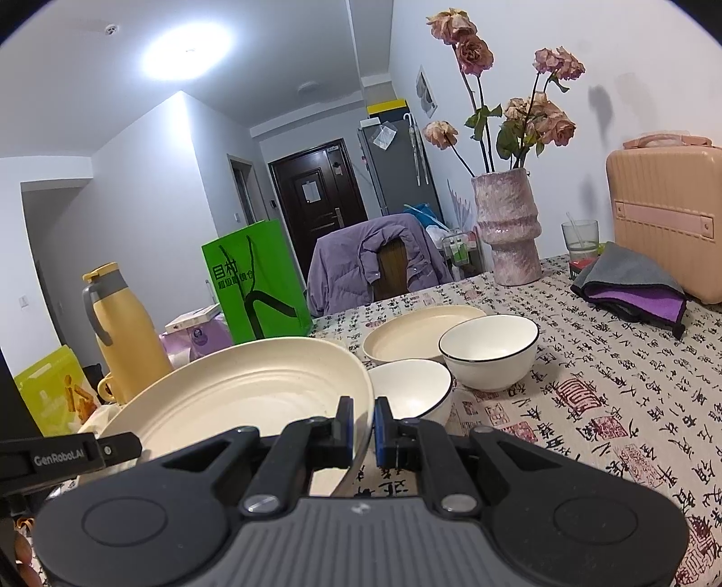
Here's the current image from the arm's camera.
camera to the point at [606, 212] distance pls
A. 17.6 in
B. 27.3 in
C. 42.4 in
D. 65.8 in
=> B. 27.3 in
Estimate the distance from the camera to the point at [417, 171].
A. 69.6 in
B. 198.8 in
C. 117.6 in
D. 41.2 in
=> C. 117.6 in
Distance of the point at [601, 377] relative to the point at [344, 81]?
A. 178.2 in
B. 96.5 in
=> A. 178.2 in
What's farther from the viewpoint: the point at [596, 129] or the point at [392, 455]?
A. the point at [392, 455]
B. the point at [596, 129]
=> B. the point at [596, 129]
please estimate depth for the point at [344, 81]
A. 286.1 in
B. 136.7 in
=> B. 136.7 in
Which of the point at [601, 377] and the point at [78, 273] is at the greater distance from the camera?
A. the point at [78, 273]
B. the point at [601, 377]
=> A. the point at [78, 273]
